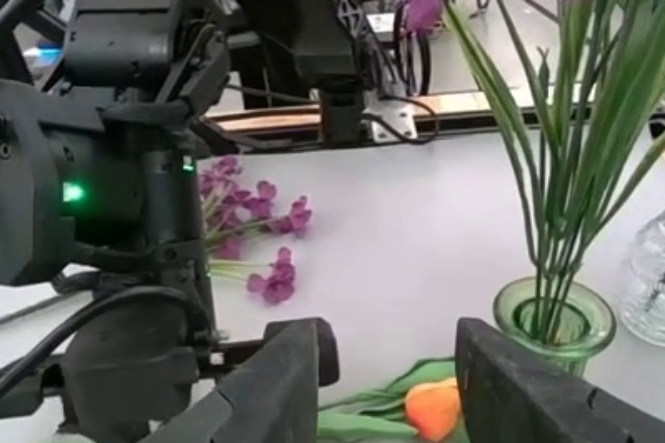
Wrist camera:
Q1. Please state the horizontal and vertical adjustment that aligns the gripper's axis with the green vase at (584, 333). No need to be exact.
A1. Right 0.09 m; down 0.06 m

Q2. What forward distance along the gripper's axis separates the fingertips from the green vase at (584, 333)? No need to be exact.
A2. Roughly 0.11 m

